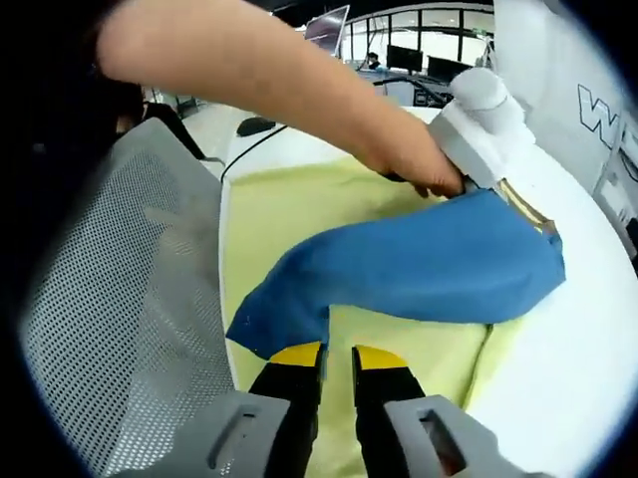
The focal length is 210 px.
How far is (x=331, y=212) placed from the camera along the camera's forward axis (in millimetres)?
226

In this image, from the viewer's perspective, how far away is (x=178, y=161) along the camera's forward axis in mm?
198

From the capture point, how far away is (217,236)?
222 millimetres

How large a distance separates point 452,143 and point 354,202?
0.138 metres

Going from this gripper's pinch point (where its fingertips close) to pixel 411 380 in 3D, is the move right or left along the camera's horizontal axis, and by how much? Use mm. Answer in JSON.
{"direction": "right", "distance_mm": 22}

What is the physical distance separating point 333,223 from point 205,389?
0.194m

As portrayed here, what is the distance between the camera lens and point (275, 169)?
0.290 m

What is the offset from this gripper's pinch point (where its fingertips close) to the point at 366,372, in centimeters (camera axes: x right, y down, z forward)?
(0.4, -0.2, -4.8)

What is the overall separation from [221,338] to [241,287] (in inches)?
1.95

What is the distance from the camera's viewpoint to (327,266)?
12.4cm

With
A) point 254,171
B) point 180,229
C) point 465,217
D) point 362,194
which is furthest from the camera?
point 254,171

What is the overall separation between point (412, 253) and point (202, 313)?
6.66 inches

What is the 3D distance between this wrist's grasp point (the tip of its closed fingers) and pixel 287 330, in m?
0.039

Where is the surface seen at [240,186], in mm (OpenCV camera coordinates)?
(-130, -91, 274)

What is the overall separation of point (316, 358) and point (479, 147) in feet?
0.502

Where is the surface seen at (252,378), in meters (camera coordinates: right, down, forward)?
(-0.057, 0.094, 0.125)

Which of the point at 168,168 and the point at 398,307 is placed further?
the point at 168,168

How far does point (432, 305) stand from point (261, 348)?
0.375ft

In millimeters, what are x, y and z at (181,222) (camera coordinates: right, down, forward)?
(-157, -28, 180)

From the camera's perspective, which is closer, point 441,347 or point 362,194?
point 441,347

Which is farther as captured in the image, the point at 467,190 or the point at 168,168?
the point at 168,168

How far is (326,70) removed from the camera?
0.091m

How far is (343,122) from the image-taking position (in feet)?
0.390

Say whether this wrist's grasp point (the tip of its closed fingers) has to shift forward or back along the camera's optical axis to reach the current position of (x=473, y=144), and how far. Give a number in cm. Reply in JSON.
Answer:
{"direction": "back", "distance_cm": 3.0}

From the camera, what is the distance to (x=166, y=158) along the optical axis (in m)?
0.174

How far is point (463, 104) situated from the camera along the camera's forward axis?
8.9 centimetres

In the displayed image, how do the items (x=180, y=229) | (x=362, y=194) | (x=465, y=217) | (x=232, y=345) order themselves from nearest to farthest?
(x=465, y=217)
(x=232, y=345)
(x=180, y=229)
(x=362, y=194)
